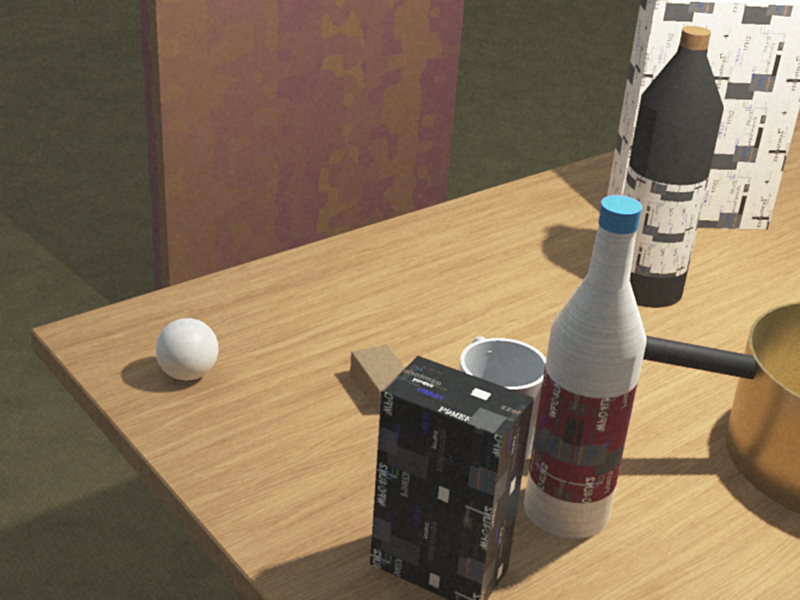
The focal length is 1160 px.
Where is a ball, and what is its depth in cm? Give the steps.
Location: (186, 349)
Edges: (155, 349), (217, 349)
Apparent size = 217 − 155 = 62 px
Physical size ≈ 5.9 cm
Depth = focal length × physical size ÷ apparent size = 1160 × 5.9 ÷ 62 = 110.4 cm
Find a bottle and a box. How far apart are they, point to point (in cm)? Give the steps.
Bottle: at (588, 387), depth ≈ 91.3 cm
Box: at (448, 479), depth ≈ 86.8 cm
Difference in the image plane ≈ 12.9 cm
Depth difference = 91.3 − 86.8 = 4.5 cm
Straight-line distance = √(difference in the image plane² + depth difference²) = √(12.9² + 4.5²) = 13.7 cm
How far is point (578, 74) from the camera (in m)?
3.743
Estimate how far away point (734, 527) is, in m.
1.021
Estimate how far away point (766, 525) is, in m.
1.026
